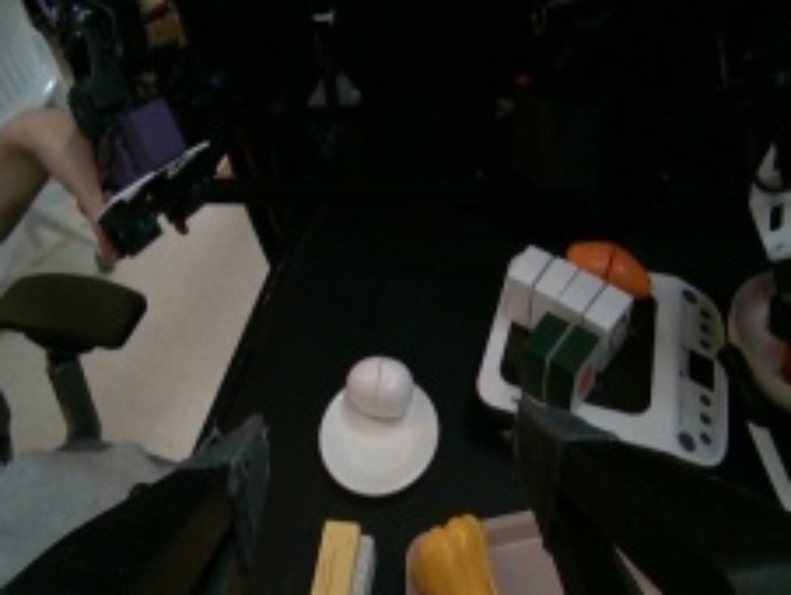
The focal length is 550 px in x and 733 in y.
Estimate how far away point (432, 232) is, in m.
0.62
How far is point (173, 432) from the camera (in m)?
1.39
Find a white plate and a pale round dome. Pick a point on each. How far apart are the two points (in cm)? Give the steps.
White plate: pixel (372, 453), depth: about 44.2 cm
Pale round dome: pixel (372, 390), depth: about 44.7 cm
Difference in the image plane: about 3.8 cm
Depth difference = 44.7 - 44.2 = 0.5 cm
Total distance = sqrt(difference in the image plane^2 + depth difference^2) = sqrt(3.8^2 + 0.5^2) = 3.8 cm
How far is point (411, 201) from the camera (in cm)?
64.9
